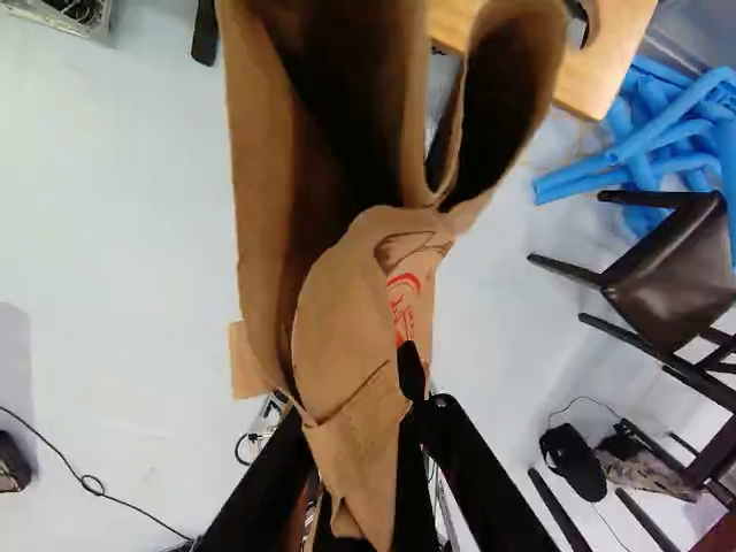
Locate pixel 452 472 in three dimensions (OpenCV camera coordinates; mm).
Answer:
(30, 74, 109)

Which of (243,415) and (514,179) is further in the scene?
(243,415)

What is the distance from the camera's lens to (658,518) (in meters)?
1.805

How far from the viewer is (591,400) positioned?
1.456m

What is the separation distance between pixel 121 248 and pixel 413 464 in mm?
1444

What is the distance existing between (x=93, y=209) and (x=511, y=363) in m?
1.905

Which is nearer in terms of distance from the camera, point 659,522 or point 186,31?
point 186,31

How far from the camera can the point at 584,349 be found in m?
1.362

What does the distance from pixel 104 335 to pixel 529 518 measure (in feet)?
5.476

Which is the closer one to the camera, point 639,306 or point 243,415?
point 639,306

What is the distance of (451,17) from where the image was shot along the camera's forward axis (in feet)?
1.175

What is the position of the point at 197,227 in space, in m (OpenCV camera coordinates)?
(-0.708, -0.239, 1.077)

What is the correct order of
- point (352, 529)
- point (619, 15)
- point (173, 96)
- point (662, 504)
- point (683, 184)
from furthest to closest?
point (662, 504) → point (683, 184) → point (173, 96) → point (619, 15) → point (352, 529)

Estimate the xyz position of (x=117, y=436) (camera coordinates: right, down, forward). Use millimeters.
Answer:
(-1299, 742, 1342)

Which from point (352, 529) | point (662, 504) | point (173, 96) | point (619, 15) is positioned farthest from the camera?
point (662, 504)

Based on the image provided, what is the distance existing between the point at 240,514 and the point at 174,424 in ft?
5.585

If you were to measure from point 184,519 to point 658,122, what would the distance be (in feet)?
9.250

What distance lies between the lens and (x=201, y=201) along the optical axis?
1.051 m

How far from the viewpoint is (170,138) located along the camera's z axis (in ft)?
3.210

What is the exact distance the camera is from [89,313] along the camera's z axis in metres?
1.153

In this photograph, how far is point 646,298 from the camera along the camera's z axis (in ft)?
2.665

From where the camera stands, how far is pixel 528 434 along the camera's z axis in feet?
4.891

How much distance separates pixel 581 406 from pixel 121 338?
2.277 m
